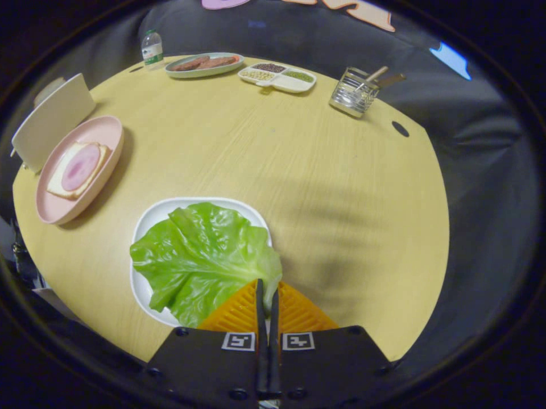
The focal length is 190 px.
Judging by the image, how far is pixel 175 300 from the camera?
117mm

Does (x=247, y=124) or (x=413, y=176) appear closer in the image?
(x=247, y=124)

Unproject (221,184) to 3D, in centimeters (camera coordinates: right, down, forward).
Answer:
(-5.6, -2.6, 19.9)

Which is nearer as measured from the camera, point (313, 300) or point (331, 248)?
point (313, 300)

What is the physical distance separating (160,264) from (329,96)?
0.456 m

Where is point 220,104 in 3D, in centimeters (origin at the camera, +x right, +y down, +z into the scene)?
(-8.6, -19.4, 26.2)

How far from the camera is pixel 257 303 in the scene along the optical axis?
0.330ft

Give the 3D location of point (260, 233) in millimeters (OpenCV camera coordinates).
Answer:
(-10, 28, 157)

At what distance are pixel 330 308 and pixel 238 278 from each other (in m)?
0.108

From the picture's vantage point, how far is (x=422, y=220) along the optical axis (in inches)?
9.38

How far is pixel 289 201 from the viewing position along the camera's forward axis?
0.669 ft

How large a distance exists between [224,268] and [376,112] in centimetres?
49.8

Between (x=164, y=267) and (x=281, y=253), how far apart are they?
11.0 centimetres

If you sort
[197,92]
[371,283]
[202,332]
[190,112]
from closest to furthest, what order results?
[202,332] < [371,283] < [190,112] < [197,92]

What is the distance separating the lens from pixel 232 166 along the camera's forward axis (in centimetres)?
21.1

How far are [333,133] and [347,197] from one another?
135mm

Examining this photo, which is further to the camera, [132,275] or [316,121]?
[316,121]

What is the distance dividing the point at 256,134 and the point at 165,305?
251mm

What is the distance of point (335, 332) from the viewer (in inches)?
2.44

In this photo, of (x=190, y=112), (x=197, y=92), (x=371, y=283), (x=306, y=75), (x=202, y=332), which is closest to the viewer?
(x=202, y=332)

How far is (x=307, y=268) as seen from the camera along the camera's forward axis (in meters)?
0.175

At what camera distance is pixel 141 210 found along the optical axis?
16.7 cm

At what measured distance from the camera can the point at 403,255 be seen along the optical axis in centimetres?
20.3
